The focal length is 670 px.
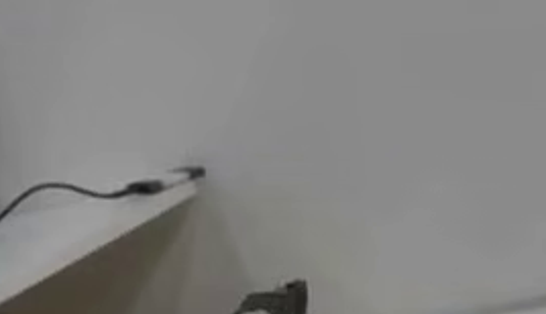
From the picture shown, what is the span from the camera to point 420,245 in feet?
2.33

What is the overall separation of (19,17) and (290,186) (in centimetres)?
35.8

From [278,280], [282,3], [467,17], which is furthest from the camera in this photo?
[278,280]

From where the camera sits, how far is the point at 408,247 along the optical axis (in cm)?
71.4

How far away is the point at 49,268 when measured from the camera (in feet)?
1.79

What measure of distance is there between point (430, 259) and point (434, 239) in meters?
0.02

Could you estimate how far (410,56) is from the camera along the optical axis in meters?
0.67

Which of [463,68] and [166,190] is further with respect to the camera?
[166,190]

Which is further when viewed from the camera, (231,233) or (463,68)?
(231,233)

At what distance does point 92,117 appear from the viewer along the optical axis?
2.632 feet

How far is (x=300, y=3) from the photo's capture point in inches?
27.37

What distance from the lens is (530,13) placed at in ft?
2.03

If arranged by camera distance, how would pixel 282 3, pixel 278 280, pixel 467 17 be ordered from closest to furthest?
pixel 467 17 < pixel 282 3 < pixel 278 280

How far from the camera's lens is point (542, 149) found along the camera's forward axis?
0.64m

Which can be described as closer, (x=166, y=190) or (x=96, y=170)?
(x=166, y=190)

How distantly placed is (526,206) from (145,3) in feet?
1.51

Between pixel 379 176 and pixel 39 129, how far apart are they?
397mm

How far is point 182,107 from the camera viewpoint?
30.06 inches

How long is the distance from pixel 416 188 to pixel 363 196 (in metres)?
0.06

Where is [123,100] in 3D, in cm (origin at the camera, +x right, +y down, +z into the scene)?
(-16.0, -6.3, 78.5)

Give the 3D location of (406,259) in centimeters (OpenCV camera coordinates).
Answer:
(14.5, 11.2, 71.8)

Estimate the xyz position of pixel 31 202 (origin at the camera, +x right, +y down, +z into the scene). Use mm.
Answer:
(-269, 51, 835)

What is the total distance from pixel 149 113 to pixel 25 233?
0.594 feet
